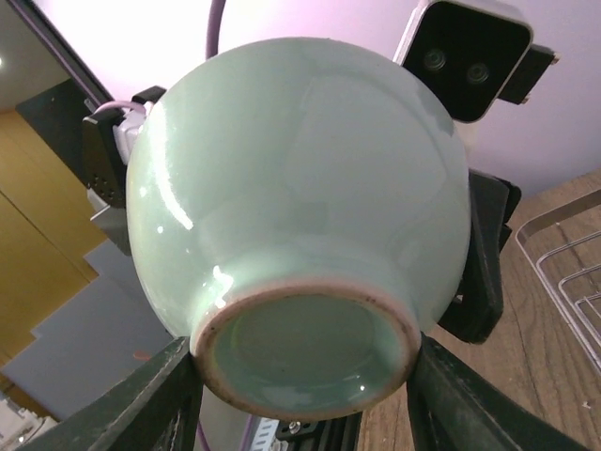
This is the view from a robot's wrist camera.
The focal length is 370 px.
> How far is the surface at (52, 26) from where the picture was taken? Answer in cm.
Roughly 69.8 cm from the viewpoint.
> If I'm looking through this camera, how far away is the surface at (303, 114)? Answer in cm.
Maybe 8.8 cm.
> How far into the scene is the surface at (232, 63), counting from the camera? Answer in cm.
Roughly 9.9 cm from the viewpoint.
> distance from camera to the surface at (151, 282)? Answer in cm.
The depth is 9.7 cm.
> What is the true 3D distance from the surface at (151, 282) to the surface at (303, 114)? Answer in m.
Close to 0.059 m.
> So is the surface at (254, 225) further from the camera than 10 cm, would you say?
Nope
